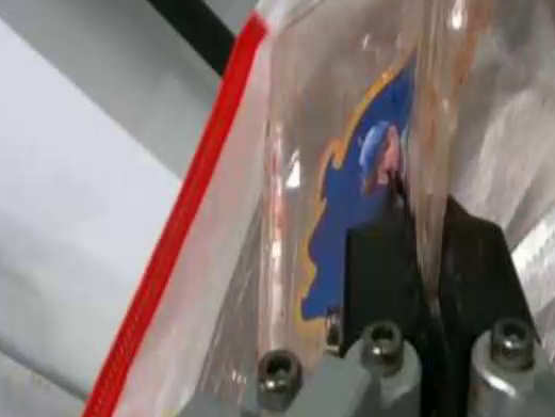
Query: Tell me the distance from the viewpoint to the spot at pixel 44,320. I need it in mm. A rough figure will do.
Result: 1042 mm.
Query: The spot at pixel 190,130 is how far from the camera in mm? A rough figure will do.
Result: 870 mm.
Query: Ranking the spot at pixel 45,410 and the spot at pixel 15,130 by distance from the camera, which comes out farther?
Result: The spot at pixel 45,410.
